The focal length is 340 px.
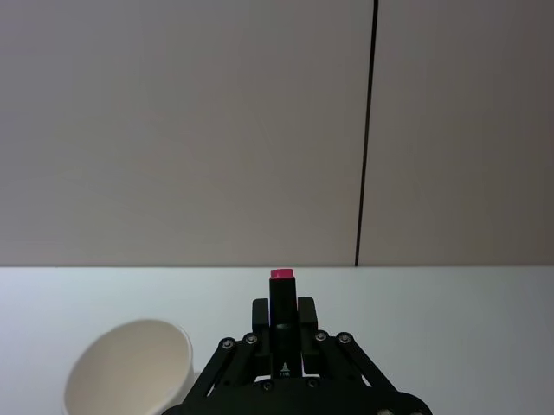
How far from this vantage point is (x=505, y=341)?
338mm

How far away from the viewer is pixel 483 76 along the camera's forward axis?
310mm

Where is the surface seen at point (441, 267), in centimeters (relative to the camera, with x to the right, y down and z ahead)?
(20.3, 7.3, 41.5)

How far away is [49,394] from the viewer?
32.5 centimetres

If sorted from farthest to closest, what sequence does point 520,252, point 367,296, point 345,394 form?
point 520,252
point 367,296
point 345,394

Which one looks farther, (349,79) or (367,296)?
(367,296)

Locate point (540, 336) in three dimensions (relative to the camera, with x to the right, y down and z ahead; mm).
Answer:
(267, 130, 340)

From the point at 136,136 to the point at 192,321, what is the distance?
0.216m

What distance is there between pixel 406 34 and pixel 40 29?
0.332m

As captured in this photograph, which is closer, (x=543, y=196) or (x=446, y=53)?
(x=446, y=53)

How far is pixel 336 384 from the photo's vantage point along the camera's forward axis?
0.115 m

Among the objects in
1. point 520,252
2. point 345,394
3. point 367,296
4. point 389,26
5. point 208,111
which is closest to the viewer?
point 345,394

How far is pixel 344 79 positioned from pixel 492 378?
1.018ft

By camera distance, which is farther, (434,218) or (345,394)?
(434,218)

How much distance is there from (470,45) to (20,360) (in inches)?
21.05

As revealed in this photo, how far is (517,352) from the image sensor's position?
329 mm

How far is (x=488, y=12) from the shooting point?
0.279 metres

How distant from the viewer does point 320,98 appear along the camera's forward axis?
335mm

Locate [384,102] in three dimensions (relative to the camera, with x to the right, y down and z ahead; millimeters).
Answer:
(107, -103, 332)

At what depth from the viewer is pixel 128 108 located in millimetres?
355

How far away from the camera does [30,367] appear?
0.348m

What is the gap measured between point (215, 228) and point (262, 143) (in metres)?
0.142

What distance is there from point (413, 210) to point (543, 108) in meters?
0.159
